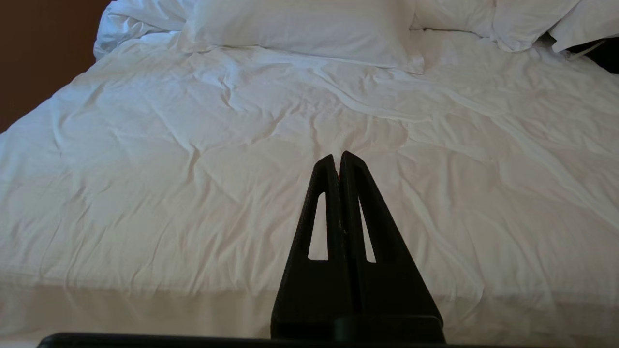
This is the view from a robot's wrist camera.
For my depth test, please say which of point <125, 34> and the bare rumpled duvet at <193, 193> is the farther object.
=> point <125, 34>
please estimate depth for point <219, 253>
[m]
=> 0.482 m
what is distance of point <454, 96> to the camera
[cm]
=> 78.2 cm
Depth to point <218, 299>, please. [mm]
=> 469 mm
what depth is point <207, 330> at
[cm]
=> 50.4 cm
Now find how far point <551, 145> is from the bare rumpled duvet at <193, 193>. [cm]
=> 71.3 cm
